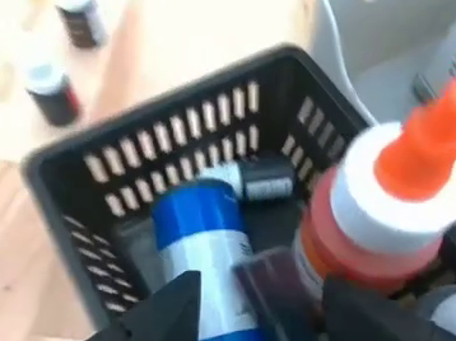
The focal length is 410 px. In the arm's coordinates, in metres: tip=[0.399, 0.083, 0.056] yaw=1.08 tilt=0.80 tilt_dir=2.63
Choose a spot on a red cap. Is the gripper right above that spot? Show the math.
Red cap: at (417, 160)
Where the gripper would land: (263, 305)
Gap right in the picture ≈ 0.023 m
Gap up in the picture ≈ 0.014 m
Picture right, in the arm's axes = (cos(yaw), sin(yaw)) = (cos(1.08), sin(1.08)) = (0.471, 0.882)
Picture up, in the arm's axes = (-sin(yaw), cos(yaw)) = (-0.882, 0.471)
Move = gap right × picture right + gap up × picture up = 0.023 × (0.471, 0.882) + 0.014 × (-0.882, 0.471) = (-0.002, 0.027) m
New position = tip + move = (0.399, 0.083) + (-0.002, 0.027) = (0.397, 0.110) m
Distance to move = √((-0.002)² + 0.027²) = 0.027 m
Lined up (within 0.02 m)? 0.027 ≥ 0.02, so no
